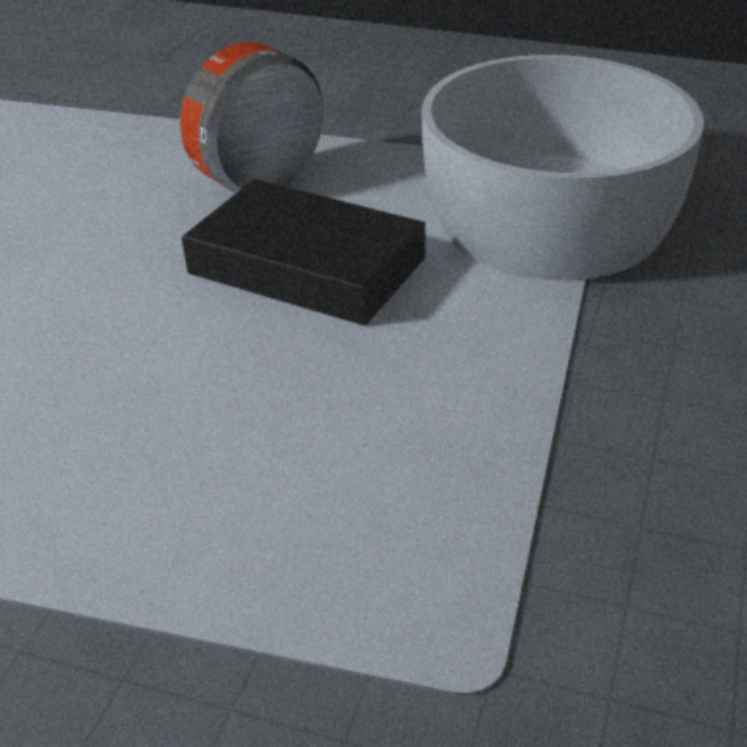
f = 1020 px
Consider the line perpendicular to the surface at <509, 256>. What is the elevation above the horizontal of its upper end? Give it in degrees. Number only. 17
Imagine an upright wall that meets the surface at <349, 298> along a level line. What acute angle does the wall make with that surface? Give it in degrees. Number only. 0
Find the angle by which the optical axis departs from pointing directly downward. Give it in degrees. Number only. 51
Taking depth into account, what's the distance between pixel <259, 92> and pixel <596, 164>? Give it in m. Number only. 0.211
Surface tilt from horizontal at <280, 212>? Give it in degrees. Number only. 0
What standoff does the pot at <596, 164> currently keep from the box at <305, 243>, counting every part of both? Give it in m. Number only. 0.013
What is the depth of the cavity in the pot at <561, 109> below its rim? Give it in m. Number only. 0.060
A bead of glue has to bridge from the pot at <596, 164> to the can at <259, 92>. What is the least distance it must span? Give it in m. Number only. 0.071
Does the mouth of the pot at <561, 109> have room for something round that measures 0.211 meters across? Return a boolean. False
